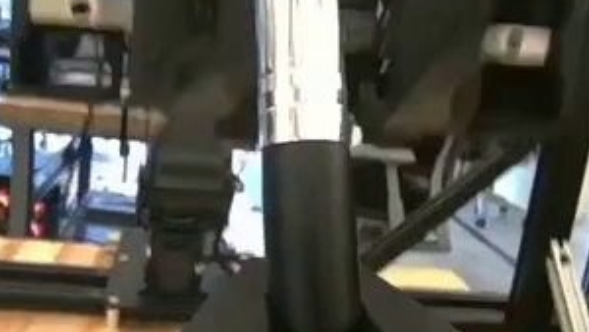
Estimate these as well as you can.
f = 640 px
Prompt: So how far away from us is the spot at (160,160) in this picture in metres?
Response: 0.554

Prompt: So how far away from us is the spot at (160,175) in this picture in metres?
Response: 0.557

Prompt: So how far away from us is the spot at (409,219) in this picture in metres?
Response: 0.614

Prompt: So how far away from us is the spot at (554,46) in this picture in metres?
Response: 0.223

Prompt: So how far away from us is the spot at (63,293) in this picture in metres?
Response: 0.581

Prompt: So how far away from us is the spot at (238,191) in this picture in metres?
Response: 0.580

Prompt: Depth reading at the spot at (503,130) in metres?
Response: 0.228

